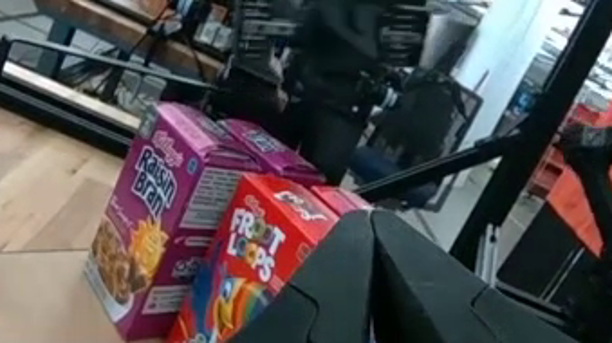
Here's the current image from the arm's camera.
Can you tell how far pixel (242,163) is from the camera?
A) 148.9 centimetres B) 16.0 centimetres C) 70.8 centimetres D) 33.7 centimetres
D
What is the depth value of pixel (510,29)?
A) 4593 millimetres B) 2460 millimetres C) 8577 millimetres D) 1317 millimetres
A
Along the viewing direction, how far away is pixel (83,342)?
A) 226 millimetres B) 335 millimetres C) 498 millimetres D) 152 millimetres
B
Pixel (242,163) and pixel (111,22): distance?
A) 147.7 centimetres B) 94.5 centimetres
A
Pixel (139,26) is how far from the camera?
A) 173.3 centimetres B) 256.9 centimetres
A
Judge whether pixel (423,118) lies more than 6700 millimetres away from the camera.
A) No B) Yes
A
